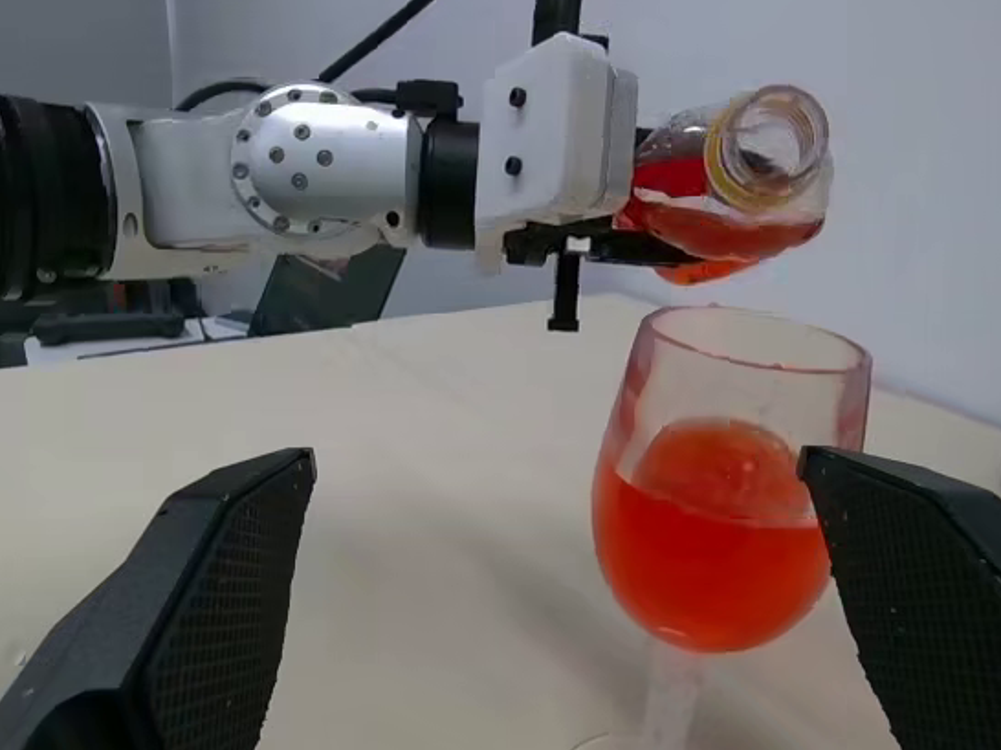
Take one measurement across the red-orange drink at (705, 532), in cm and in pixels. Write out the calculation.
Actual span ≈ 6.4 cm
Opposite edges: (674, 424), (740, 648)
Span in pixels = √((740 − 674)² + (648 − 424)²) = 234 px
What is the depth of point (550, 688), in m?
0.31
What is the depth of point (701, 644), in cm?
19.8
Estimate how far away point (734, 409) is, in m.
0.18
